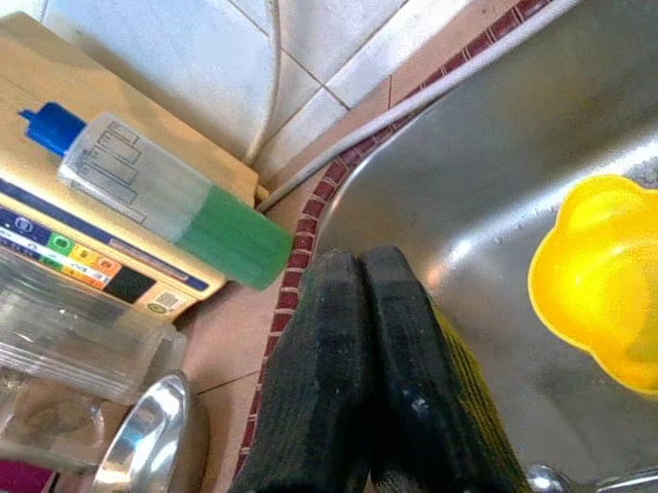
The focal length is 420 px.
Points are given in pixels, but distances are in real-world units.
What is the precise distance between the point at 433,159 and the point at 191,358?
0.960 feet

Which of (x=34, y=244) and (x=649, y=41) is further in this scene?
(x=34, y=244)

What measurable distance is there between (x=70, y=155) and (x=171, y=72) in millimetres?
188

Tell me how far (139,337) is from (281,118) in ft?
0.875

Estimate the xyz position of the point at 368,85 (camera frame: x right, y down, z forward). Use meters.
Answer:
(0.040, -0.151, 0.399)

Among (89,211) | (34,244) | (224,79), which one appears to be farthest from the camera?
(224,79)

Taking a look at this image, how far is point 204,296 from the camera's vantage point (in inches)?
15.22

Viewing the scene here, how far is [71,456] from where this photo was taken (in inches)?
15.88

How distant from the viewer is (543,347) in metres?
0.302

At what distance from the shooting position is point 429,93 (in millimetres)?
306

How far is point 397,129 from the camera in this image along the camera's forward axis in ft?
1.088

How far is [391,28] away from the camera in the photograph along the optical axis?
0.358 meters

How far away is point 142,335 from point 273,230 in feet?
0.601

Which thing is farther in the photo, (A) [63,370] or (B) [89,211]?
(A) [63,370]

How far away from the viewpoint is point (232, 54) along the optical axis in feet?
1.308

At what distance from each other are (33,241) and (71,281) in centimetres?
4.9

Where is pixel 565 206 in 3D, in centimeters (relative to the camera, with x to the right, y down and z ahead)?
(16.6, -2.4, 28.5)

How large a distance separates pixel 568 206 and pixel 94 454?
0.477 meters

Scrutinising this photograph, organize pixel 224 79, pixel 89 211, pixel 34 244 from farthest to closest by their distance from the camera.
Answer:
1. pixel 224 79
2. pixel 34 244
3. pixel 89 211

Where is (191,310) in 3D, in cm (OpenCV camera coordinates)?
(-15.3, 7.8, 46.6)

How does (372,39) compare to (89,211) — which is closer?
(89,211)

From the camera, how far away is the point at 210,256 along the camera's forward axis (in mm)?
326

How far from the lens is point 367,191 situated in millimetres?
362
